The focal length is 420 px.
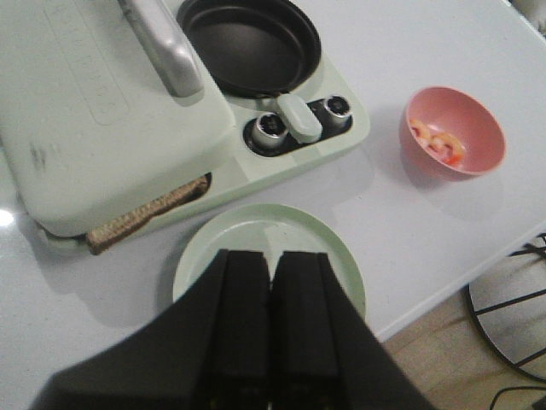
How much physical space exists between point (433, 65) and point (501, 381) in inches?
42.48

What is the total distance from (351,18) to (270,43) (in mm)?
227

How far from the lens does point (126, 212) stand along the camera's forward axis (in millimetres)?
330

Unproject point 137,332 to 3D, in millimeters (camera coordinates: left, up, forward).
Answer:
(25, -27, 77)

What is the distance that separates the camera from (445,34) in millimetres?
710

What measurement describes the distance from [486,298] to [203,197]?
133.0cm

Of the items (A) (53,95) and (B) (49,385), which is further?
(A) (53,95)

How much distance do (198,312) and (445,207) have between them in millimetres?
497

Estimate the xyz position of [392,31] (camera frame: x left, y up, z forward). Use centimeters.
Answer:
(-19.0, 24.9, 67.8)

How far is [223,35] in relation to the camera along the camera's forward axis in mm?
493

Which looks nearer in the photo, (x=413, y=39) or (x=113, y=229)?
(x=113, y=229)

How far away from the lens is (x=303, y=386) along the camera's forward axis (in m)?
0.070

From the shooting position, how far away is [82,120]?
1.075ft

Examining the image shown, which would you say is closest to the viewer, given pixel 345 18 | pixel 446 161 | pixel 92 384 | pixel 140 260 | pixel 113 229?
pixel 92 384

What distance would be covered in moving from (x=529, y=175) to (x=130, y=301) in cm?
54.3

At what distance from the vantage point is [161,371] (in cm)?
6.6

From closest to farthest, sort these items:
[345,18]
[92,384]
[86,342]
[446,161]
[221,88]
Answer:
[92,384] → [86,342] → [221,88] → [446,161] → [345,18]

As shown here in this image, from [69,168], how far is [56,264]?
0.384ft

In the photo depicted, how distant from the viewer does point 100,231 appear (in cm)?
32.3

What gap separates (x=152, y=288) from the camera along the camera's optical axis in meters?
0.387

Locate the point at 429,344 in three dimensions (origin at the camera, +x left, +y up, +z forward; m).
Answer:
(-0.471, -0.479, 1.274)

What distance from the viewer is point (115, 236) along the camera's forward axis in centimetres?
32.6

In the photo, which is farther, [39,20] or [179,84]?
[39,20]
